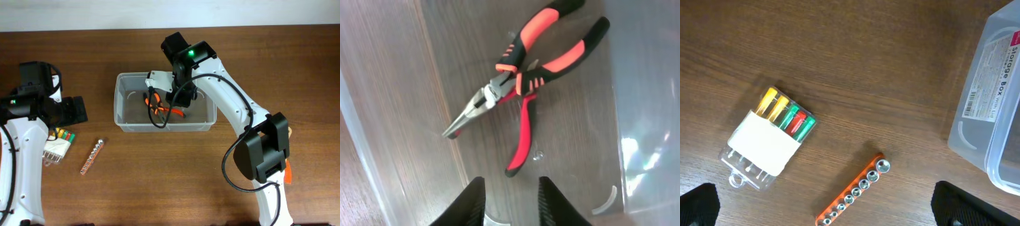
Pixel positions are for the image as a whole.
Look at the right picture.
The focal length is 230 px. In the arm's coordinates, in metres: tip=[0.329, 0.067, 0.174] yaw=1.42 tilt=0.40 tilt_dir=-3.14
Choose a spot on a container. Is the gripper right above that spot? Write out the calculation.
Container: at (1006, 99)
Spot straight below the gripper: (836, 133)
Error right in the picture ≈ 0.132 m
Error up in the picture ≈ 0.041 m
Picture right, in the arm's axes = (cos(yaw), sin(yaw)) = (cos(1.42), sin(1.42)) = (0.150, 0.989)
Picture up, in the arm's axes = (-sin(yaw), cos(yaw)) = (-0.989, 0.150)
Move = error right × picture right + error up × picture up = 0.132 × (0.150, 0.989) + 0.041 × (-0.989, 0.150) = (-0.021, 0.137) m
New position = tip + move = (0.329, 0.067) + (-0.021, 0.137) = (0.308, 0.204) m
Length of the move = √((-0.021)² + 0.137²) = 0.139 m
Lined up (within 0.02 m)? 0.139 ≥ 0.02, so no
